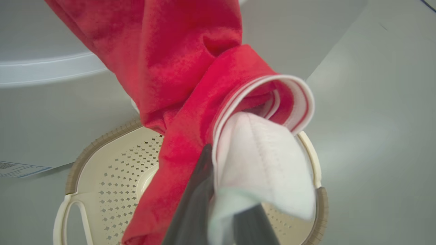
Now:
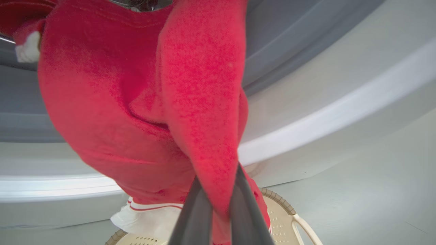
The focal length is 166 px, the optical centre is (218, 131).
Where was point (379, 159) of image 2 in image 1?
[359, 80]
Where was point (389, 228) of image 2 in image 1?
[366, 141]
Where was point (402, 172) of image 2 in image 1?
[381, 91]
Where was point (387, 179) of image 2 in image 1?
[367, 98]
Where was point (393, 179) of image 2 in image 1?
[372, 98]
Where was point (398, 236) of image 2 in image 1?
[374, 147]
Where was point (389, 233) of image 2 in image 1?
[366, 145]
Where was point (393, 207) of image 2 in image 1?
[371, 123]
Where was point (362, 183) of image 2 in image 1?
[341, 103]
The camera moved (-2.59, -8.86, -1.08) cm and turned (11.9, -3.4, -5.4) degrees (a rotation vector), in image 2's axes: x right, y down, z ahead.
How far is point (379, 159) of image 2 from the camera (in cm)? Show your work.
Same point in image 1: (359, 80)
Lens distortion: too large to triangulate
Estimated depth ≈ 45.0 cm
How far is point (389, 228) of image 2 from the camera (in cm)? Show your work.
Same point in image 1: (366, 141)
Lens distortion: too large to triangulate
Estimated depth ≈ 35.3 cm
